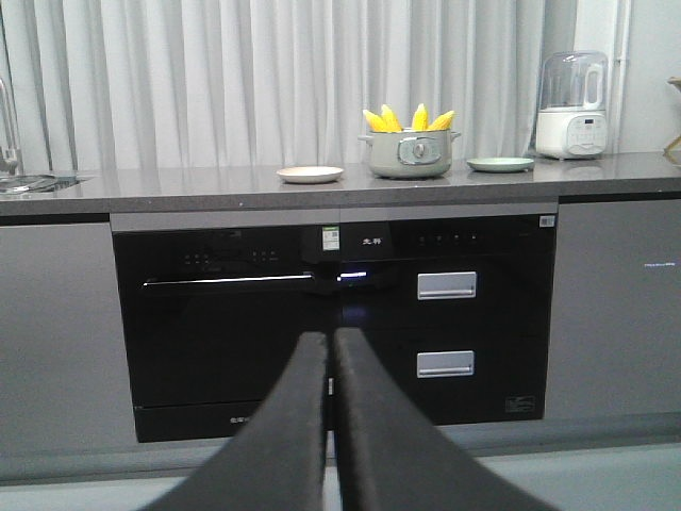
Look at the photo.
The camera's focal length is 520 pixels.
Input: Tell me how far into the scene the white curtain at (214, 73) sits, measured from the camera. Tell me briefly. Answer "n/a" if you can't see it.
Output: Close to 6.3 feet.
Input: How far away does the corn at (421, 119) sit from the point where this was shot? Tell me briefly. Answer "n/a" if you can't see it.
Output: The camera is 5.3 feet from the corn at (421, 119).
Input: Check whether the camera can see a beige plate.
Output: yes
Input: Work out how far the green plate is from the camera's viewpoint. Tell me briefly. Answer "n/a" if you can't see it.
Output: It's roughly 5.2 feet from the lens.
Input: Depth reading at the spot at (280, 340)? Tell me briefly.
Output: Depth: 4.8 feet.
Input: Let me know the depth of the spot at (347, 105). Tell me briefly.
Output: Around 6.4 feet.
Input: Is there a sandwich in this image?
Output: no
